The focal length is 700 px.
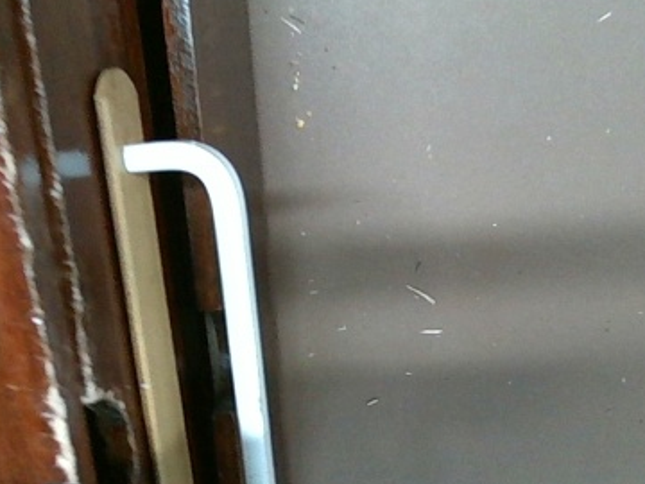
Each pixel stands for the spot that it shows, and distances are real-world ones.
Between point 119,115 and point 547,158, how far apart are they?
22.0 cm

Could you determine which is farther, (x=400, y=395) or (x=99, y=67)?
(x=400, y=395)

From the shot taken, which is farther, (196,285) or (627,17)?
(627,17)

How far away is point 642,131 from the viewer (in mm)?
334

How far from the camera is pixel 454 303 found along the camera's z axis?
1.175 ft

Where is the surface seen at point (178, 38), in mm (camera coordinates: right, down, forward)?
(-48, -66, 231)

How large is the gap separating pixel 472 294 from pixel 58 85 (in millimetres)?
246

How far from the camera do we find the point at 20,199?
0.483ft

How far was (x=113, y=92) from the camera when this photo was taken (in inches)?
7.39

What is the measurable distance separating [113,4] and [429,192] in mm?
188

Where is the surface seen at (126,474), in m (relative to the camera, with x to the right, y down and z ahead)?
(-0.055, 0.065, 0.187)

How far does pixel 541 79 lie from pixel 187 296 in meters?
0.20

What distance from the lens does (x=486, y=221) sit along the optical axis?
34.8 centimetres

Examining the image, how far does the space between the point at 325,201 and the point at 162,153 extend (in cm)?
16.7

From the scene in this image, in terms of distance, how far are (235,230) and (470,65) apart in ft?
0.60

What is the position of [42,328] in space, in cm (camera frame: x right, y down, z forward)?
(-6.4, 2.0, 15.2)

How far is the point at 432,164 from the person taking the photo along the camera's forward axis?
34.4 centimetres

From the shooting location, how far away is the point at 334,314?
14.32 inches

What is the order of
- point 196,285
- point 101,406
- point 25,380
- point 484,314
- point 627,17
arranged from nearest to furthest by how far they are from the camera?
point 25,380 < point 101,406 < point 196,285 < point 627,17 < point 484,314

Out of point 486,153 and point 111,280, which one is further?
point 486,153

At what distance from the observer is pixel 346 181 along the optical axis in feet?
1.15

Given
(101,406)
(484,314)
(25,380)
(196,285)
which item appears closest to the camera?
(25,380)

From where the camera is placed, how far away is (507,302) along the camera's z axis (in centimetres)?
35.6
